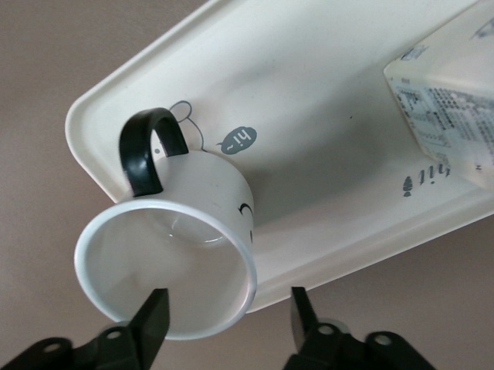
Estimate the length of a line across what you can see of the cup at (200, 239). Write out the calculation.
Actual size ≈ 7.1 cm
Opposite edges: (115, 205), (253, 260)
Size in the image = sqrt((253 - 115)^2 + (260 - 205)^2) = 149 px
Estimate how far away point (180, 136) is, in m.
0.198
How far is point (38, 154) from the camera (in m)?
0.224
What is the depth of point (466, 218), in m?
0.225
